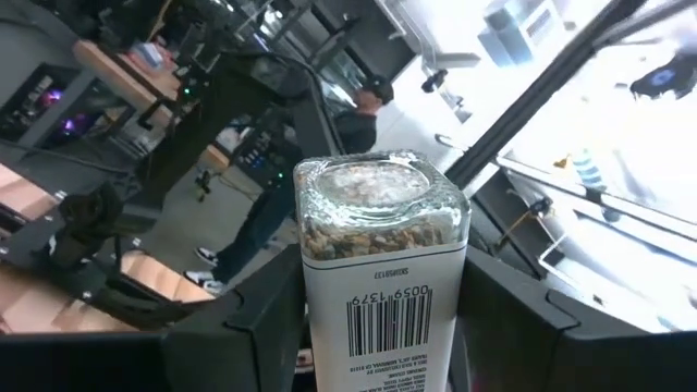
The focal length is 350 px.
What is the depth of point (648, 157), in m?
2.857
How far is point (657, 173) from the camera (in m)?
2.915
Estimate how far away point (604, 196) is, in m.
2.643
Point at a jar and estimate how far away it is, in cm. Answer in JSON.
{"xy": [381, 250], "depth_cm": 8.4}
